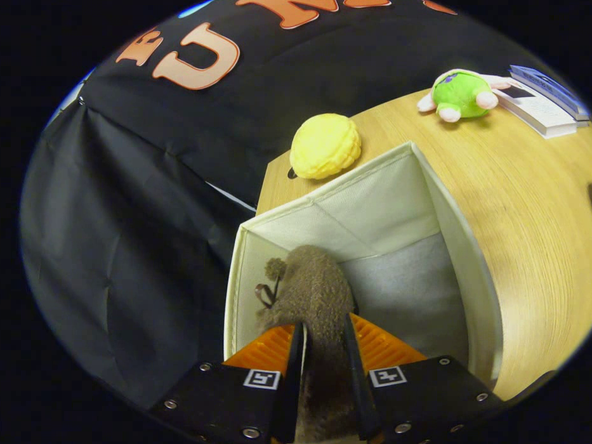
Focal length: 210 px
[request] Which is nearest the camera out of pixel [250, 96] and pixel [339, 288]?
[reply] pixel [339, 288]
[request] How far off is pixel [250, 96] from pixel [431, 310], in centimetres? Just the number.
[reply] 76.9
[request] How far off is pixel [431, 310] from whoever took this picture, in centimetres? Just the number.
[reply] 17.9
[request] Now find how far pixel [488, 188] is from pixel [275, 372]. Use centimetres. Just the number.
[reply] 33.8
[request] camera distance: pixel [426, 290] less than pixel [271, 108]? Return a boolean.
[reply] true
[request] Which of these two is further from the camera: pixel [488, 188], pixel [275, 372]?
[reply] pixel [488, 188]
